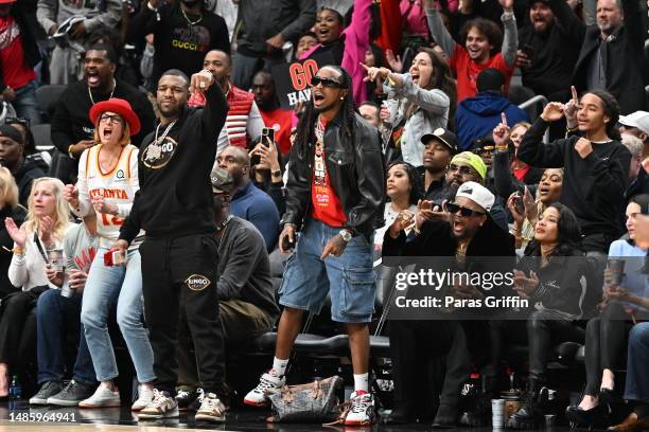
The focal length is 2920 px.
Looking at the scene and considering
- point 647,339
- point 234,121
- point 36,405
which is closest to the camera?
point 647,339

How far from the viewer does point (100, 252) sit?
785 inches

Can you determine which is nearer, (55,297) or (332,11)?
(55,297)

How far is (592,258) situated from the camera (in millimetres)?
18187

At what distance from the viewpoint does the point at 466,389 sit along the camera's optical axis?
18.1 m

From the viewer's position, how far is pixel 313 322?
2122 cm

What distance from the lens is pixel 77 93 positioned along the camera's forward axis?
25281 millimetres

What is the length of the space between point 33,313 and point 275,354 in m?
3.01

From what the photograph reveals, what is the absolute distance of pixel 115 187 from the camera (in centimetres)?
1983

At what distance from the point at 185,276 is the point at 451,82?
6447 mm

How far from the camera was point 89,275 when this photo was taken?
20.0 metres

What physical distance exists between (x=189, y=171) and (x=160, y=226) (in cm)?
39

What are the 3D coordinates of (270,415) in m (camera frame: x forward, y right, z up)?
(19.02, -0.35, -1.30)

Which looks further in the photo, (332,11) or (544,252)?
(332,11)

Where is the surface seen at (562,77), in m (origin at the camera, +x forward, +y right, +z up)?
(26.64, 2.17, 1.26)

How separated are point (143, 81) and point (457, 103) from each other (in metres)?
7.01

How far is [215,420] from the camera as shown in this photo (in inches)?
712

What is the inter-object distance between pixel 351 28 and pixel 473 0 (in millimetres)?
1572

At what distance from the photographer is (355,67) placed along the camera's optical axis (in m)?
26.1

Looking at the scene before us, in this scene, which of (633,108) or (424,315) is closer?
(424,315)

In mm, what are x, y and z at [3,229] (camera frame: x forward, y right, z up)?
(23000, -2527, -104)

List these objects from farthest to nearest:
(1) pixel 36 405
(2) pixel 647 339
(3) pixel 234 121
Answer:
(3) pixel 234 121
(1) pixel 36 405
(2) pixel 647 339

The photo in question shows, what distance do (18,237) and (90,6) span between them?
8.60m
